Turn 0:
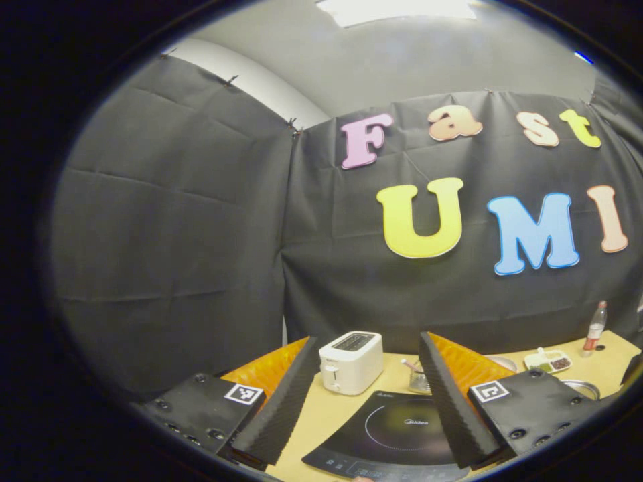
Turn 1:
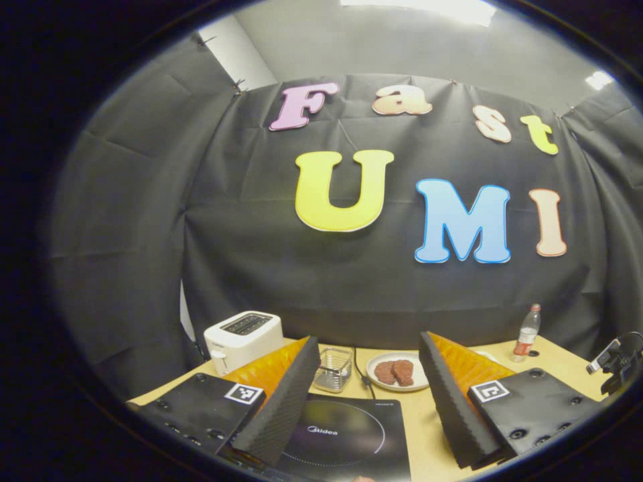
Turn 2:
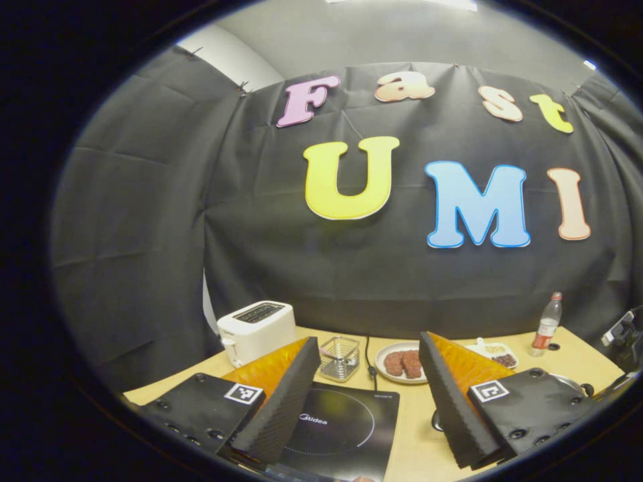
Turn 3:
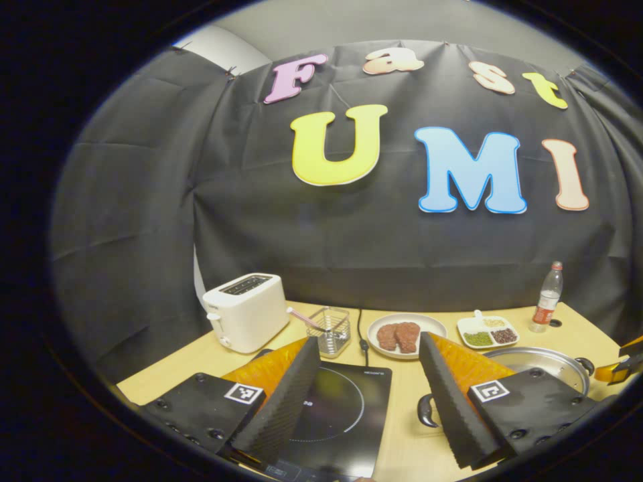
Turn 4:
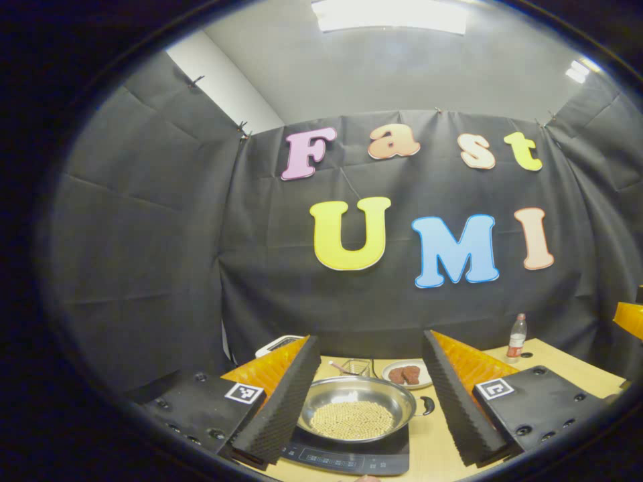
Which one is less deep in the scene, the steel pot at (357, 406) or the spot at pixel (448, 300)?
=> The steel pot at (357, 406).
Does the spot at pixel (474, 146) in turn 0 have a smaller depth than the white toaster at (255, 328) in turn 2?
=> Nope.
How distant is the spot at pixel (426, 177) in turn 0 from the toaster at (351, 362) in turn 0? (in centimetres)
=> Roughly 79 cm.
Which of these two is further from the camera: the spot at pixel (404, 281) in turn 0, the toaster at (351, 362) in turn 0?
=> The spot at pixel (404, 281) in turn 0.
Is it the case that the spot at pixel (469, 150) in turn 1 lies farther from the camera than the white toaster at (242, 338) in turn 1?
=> Yep.
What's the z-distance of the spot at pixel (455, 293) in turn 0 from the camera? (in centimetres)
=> Roughly 62 cm.
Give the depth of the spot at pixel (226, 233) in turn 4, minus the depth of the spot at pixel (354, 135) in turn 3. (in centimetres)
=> 42 cm.
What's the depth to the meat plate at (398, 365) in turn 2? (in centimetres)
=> Roughly 44 cm.
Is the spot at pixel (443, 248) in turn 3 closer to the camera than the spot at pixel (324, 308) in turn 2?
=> Yep.
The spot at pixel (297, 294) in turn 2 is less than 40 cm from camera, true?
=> Nope.
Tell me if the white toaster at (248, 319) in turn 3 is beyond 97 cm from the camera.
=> Nope.
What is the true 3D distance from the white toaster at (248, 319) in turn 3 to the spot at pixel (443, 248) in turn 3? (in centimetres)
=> Roughly 57 cm.
